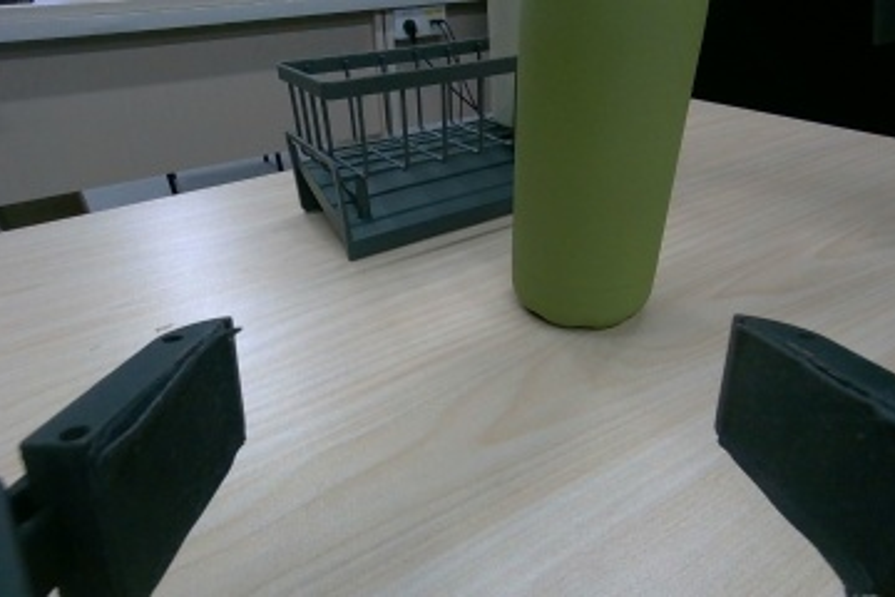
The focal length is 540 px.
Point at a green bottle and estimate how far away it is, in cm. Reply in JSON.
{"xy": [607, 50], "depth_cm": 19.0}
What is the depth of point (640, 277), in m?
0.25
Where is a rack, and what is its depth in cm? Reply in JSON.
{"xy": [408, 180], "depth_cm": 37.3}
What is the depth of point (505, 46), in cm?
36.4
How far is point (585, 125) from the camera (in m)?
0.21
